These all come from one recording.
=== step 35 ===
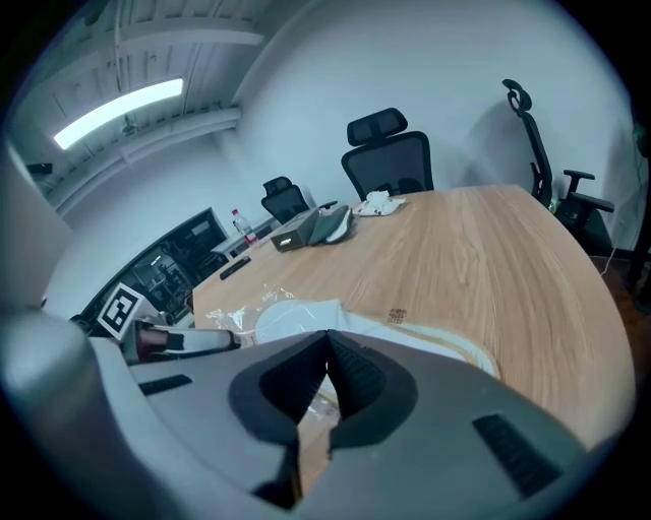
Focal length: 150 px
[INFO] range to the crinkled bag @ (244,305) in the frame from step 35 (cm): 34
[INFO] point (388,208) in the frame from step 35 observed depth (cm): 46
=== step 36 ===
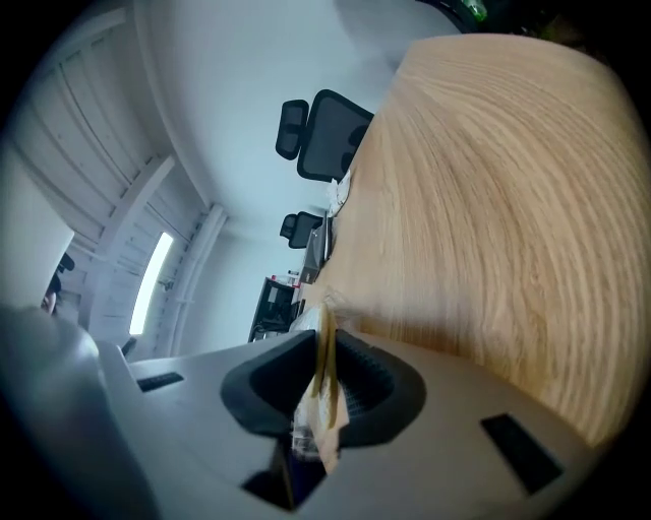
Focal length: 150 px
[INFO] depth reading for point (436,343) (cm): 8
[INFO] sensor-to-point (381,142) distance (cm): 27
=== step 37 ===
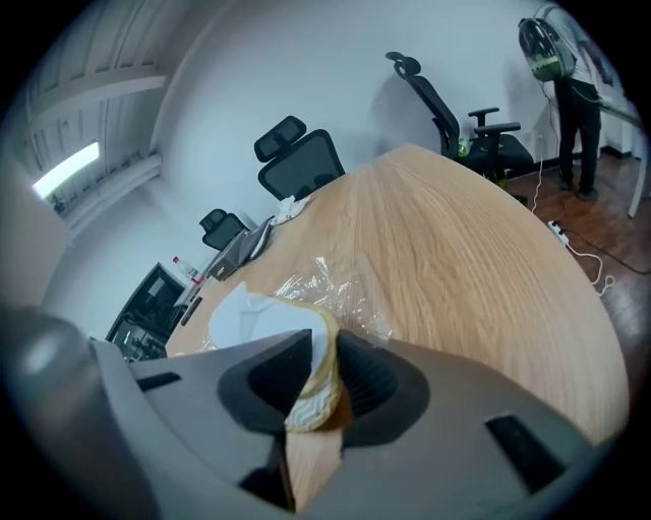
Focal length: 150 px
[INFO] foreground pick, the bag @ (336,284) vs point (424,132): bag @ (336,284)
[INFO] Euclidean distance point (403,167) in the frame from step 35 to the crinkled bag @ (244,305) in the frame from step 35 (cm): 102
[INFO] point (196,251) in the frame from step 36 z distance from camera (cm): 204
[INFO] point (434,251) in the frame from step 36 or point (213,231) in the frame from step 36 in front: point (434,251) in the frame from step 36
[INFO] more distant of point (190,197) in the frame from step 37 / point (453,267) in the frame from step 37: point (190,197) in the frame from step 37
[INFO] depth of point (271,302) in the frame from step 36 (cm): 289
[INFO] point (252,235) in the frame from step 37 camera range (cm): 56
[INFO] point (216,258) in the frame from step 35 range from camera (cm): 182
